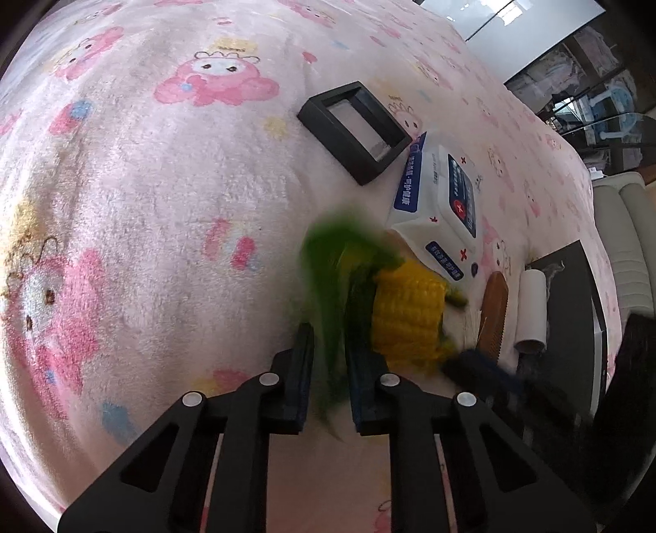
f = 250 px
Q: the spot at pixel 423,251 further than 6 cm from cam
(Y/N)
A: Y.
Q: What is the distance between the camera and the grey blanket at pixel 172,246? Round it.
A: Not in this picture.
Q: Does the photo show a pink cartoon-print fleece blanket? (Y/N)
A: Y.
